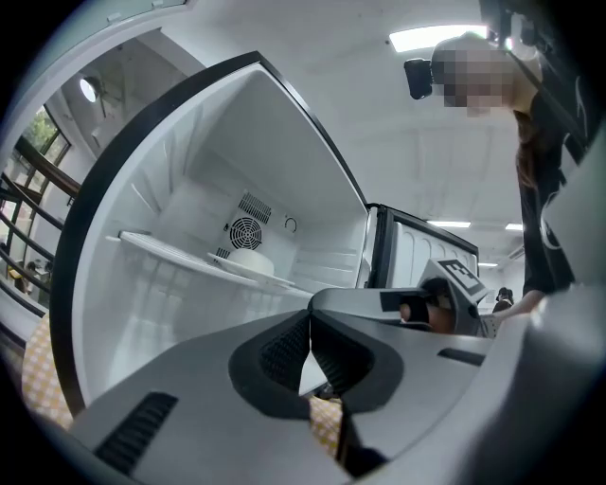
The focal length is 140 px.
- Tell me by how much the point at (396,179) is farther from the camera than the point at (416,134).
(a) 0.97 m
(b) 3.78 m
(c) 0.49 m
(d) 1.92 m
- a
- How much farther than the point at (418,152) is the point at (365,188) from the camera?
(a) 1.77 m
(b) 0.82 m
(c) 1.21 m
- c
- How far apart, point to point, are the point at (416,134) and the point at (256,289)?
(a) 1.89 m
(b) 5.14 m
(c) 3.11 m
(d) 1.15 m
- c
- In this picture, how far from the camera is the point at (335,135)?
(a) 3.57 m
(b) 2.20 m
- b
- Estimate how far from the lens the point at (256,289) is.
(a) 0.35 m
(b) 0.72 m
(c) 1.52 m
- a
